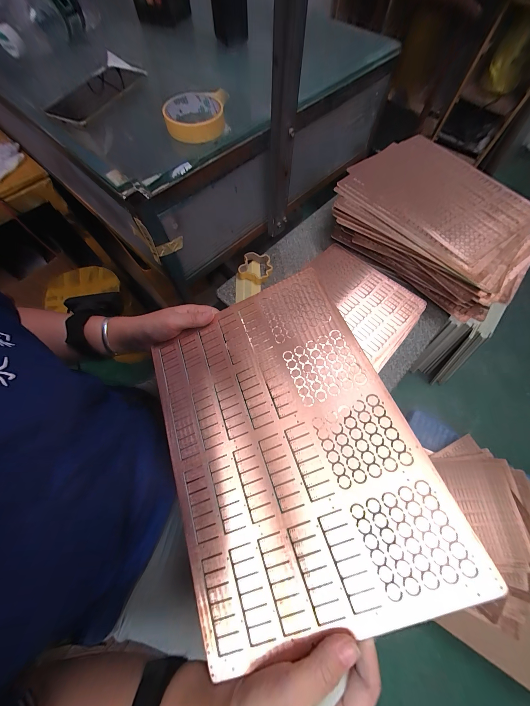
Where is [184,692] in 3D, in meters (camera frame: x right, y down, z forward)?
(-0.066, 0.283, 0.197)

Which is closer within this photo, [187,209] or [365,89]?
[187,209]

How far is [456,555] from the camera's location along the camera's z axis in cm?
18.2

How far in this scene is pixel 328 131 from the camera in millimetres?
484

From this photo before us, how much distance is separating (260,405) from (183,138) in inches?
15.45

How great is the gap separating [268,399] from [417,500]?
0.157 meters

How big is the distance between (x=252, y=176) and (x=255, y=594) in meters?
0.548

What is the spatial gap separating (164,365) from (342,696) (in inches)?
12.95

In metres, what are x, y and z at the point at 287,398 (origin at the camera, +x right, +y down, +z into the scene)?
(0.025, 0.049, 0.256)

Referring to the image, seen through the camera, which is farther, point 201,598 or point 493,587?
point 201,598

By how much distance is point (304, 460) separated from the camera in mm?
232

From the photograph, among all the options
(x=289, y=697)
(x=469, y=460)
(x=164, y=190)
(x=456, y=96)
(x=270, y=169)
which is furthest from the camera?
(x=456, y=96)

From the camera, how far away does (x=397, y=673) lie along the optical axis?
3.336 feet

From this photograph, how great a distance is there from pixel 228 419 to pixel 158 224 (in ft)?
0.951

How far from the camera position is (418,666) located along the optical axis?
1017 millimetres

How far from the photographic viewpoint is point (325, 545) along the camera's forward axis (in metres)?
0.205

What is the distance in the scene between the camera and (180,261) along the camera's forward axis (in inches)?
16.55

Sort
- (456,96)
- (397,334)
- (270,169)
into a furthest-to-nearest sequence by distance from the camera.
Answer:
(456,96) → (397,334) → (270,169)

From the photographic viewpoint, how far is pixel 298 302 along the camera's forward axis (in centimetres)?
29.3

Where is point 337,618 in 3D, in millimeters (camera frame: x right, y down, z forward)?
(58, 211, 188)

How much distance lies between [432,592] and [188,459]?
0.236m

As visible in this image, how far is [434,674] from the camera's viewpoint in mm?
985

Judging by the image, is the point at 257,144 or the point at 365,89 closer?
the point at 257,144
